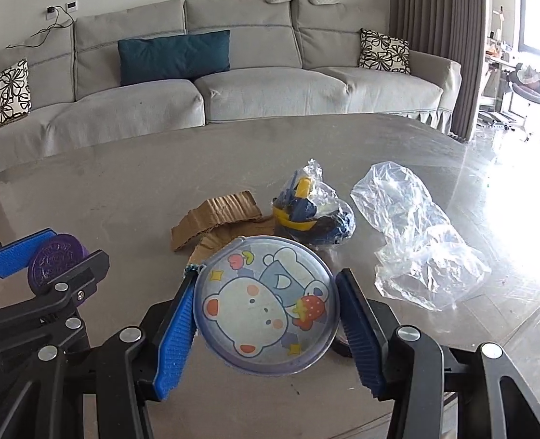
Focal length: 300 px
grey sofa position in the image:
222,92
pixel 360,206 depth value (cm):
33.3
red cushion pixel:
not in view
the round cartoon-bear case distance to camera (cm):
10.1
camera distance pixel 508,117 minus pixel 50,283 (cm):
232.1
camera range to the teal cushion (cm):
136.9
